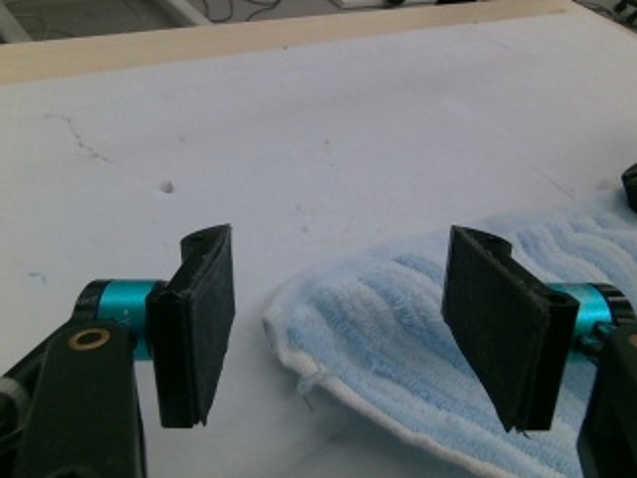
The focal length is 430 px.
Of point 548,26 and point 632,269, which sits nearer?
point 632,269

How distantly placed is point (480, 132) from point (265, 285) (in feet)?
0.576

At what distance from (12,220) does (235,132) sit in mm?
102

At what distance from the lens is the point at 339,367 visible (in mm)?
132

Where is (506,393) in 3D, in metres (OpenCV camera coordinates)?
(0.033, 0.027, 0.078)

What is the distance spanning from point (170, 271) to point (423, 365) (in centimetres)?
9.0

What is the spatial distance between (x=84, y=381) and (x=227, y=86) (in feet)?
0.674

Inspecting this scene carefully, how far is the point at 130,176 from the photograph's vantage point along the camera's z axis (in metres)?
0.175

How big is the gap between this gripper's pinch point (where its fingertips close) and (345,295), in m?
0.029

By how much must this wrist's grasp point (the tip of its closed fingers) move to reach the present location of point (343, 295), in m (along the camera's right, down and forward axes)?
(0.004, 0.011, 0.027)

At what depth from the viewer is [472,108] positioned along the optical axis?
0.914ft

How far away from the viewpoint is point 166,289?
0.072 meters

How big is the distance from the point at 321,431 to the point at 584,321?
0.080m

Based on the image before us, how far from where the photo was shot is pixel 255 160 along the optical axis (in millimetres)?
199

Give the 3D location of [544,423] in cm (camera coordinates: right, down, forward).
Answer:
(3.8, 3.1, 7.4)

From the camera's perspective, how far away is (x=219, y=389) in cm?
12.7

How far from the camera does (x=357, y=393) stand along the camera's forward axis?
0.434ft

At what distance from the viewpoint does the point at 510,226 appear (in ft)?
0.663

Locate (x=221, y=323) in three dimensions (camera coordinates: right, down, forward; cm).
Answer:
(-2.0, 1.7, 8.7)

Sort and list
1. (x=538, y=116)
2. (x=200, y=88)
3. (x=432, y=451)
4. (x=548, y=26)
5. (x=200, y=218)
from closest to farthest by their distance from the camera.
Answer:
(x=432, y=451) → (x=200, y=218) → (x=200, y=88) → (x=538, y=116) → (x=548, y=26)

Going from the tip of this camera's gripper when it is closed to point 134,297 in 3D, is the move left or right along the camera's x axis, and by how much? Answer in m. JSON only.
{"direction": "left", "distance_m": 0.037}

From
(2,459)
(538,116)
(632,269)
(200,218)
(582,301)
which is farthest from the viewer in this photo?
(538,116)

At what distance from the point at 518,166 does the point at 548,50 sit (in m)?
0.201

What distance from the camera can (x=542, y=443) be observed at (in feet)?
0.413

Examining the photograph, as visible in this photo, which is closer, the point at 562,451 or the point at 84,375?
the point at 84,375

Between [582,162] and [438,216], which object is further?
[582,162]

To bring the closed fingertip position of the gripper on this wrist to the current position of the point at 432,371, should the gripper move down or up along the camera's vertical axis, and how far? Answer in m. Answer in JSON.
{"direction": "down", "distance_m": 0.032}
